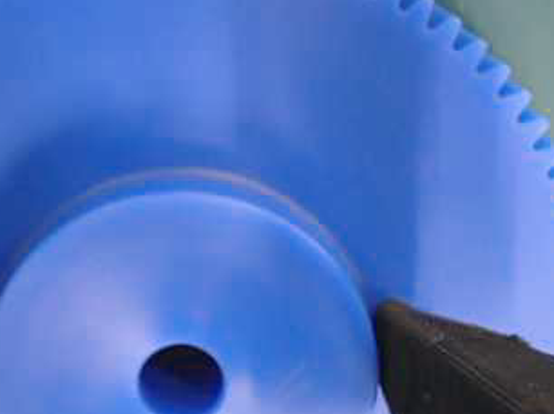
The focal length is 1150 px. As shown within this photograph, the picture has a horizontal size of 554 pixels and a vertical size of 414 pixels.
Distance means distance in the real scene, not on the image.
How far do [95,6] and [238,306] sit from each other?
4.5cm

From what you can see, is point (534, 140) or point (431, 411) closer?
point (431, 411)

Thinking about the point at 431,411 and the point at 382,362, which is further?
the point at 382,362

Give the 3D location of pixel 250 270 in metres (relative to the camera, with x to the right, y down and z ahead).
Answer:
(-0.004, 0.009, 0.158)

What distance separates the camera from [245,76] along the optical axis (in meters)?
0.161

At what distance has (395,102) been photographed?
0.538 ft

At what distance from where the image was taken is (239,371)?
16.1 cm

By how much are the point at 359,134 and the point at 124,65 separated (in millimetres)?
34

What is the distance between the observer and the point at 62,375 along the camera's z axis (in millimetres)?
159

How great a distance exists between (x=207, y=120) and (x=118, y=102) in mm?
13

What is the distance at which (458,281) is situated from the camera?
17.1 centimetres

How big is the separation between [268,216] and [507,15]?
0.163 ft

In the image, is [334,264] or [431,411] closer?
[431,411]

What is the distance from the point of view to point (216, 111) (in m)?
0.162

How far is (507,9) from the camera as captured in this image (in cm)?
17.5

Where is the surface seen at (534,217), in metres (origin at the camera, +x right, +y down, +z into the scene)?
(0.037, 0.002, 0.170)

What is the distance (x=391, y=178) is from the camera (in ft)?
0.546

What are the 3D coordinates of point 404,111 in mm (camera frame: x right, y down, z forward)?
(18, -13, 164)

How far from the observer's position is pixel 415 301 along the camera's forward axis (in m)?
0.171

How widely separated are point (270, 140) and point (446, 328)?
38 millimetres

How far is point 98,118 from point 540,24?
0.067 meters
